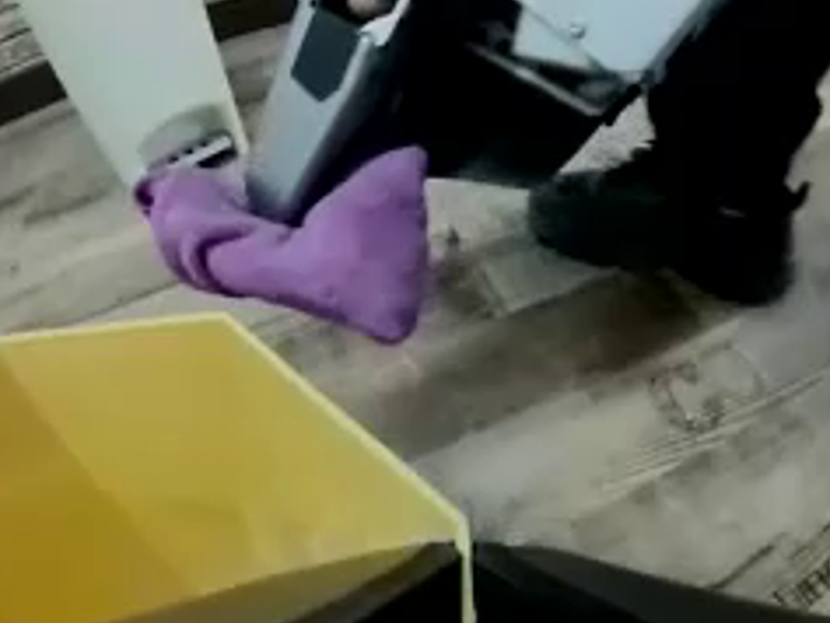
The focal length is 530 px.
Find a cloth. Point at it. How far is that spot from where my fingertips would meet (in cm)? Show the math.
Where the fingertips would meet: pixel (497, 535), depth ≈ 11.0 cm
Cloth: pixel (316, 239), depth ≈ 16.9 cm
Forward = object depth − fingertip depth = 16.9 − 11.0 = 5.9 cm
Right of the fingertips ≈ -5.5 cm
Down from the fingertips ≈ -7.1 cm
Distance = √(forward² + right² + down²) = √(5.9² + (-5.5)² + (-7.1)²) = 10.7 cm
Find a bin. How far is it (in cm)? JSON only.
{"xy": [43, 498], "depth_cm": 15.0}
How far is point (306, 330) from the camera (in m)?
0.511
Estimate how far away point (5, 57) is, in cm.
87.8
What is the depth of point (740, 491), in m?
0.370
